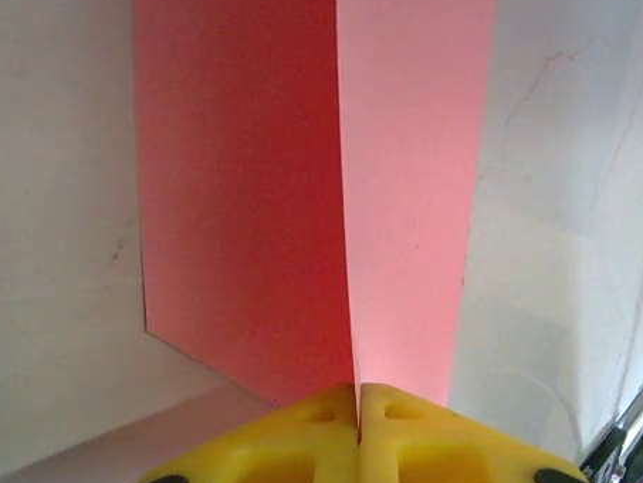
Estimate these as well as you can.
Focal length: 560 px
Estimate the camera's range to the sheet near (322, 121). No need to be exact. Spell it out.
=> Three inches
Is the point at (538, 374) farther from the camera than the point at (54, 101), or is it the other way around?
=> The point at (538, 374)
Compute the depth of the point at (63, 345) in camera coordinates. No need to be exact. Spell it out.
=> Three inches
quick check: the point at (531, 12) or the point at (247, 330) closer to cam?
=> The point at (247, 330)
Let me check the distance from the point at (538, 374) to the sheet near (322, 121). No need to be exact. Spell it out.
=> Nine inches
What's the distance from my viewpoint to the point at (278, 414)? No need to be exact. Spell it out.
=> Three inches
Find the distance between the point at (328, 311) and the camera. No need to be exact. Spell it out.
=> Three inches
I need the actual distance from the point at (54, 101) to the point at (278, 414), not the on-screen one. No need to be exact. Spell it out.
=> Two inches
